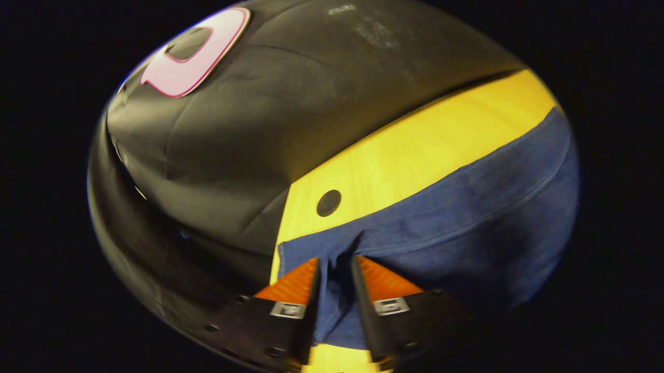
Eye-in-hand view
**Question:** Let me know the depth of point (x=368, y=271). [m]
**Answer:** Around 0.102 m

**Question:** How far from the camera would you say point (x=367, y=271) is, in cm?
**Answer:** Around 10.1 cm

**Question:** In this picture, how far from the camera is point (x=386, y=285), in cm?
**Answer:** Around 8.0 cm

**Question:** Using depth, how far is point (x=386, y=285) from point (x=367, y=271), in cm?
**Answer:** Around 2.2 cm

